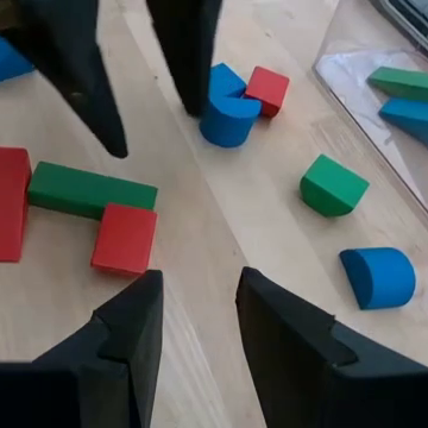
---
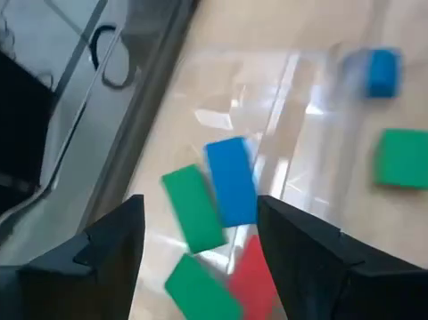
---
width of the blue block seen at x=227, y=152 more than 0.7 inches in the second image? yes
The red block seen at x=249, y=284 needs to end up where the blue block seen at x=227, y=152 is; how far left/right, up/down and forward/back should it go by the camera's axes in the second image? left 0.5 inches, up 3.5 inches, forward 0.8 inches
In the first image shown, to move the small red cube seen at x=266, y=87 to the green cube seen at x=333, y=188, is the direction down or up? down
